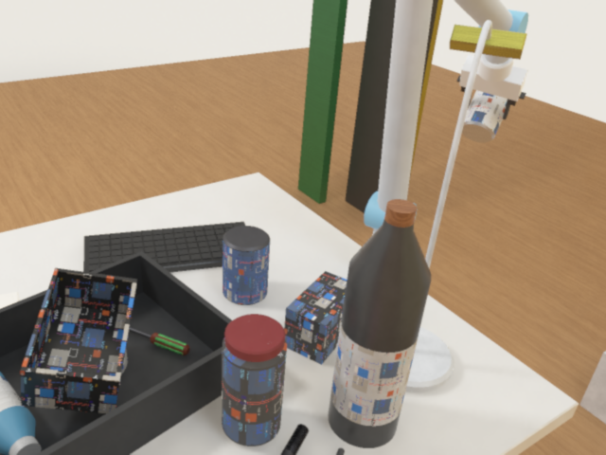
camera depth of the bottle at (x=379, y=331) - 0.617m.
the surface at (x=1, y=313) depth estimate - 0.753m.
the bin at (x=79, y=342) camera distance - 0.740m.
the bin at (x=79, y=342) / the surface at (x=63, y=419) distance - 0.096m.
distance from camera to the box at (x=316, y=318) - 0.801m.
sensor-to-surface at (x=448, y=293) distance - 2.555m.
